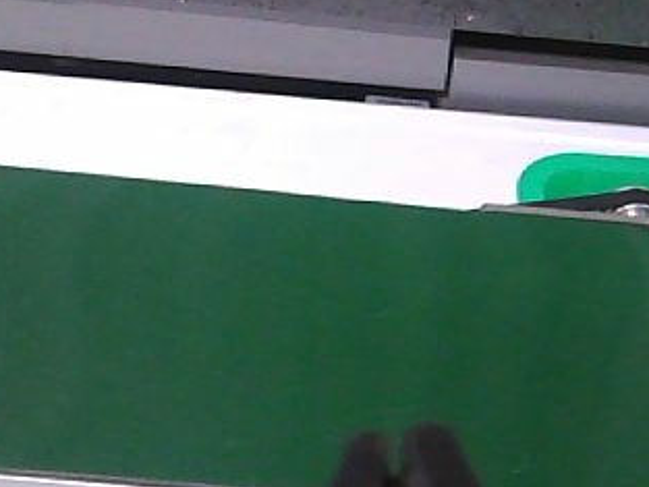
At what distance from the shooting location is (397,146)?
57.8cm

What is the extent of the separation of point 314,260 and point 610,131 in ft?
0.909

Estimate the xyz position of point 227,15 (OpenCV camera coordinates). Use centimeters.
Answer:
(-5.5, -13.0, 58.7)

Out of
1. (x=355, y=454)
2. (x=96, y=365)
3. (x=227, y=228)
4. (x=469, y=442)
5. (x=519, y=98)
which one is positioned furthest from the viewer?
(x=519, y=98)

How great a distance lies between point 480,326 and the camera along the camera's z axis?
0.370m

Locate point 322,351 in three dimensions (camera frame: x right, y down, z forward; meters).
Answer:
(-0.001, 0.038, 0.360)

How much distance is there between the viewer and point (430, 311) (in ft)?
1.232

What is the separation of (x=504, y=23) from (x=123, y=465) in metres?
0.351

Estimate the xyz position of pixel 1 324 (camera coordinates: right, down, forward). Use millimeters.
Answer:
(-111, 28, 363)

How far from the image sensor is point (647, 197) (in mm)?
431

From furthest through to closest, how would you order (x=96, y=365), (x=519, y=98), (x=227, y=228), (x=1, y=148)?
(x=519, y=98) → (x=1, y=148) → (x=227, y=228) → (x=96, y=365)

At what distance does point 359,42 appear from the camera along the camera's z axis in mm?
591

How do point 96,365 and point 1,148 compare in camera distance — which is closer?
point 96,365

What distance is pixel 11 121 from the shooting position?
22.94 inches

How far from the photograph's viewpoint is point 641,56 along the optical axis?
23.05 inches

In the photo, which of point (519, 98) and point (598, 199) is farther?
point (519, 98)

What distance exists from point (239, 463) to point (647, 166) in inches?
11.60

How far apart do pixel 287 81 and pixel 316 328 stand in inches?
11.05

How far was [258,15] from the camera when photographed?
22.97 inches

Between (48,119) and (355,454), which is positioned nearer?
(355,454)

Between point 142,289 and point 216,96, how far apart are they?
0.829ft

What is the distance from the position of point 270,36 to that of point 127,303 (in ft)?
0.869

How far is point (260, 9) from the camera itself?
0.577 metres
